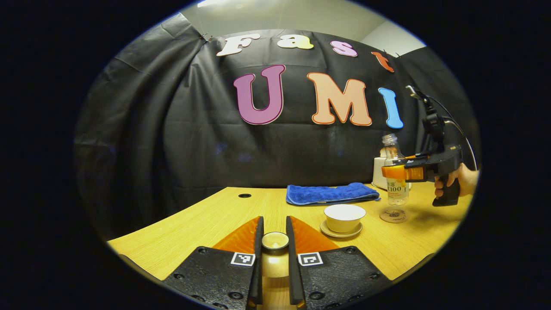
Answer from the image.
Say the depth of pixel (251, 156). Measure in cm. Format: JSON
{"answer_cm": 64.3}

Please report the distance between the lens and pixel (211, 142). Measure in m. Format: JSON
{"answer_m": 0.625}

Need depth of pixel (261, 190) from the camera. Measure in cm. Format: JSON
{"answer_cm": 62.6}

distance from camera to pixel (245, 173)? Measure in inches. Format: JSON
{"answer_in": 25.8}

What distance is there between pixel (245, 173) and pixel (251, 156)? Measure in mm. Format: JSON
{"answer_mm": 100}

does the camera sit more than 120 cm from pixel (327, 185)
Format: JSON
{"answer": false}

